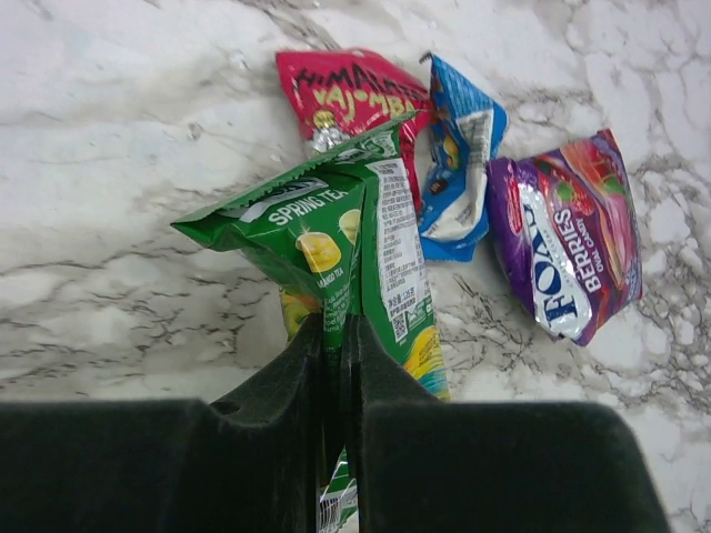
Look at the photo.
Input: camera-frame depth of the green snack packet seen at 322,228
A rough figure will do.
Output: 125 mm
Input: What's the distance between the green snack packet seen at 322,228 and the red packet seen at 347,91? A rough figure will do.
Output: 117 mm
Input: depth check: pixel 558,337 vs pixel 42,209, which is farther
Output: pixel 558,337
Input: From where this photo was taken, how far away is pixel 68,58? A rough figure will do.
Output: 190 mm
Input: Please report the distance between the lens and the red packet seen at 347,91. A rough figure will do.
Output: 214 mm
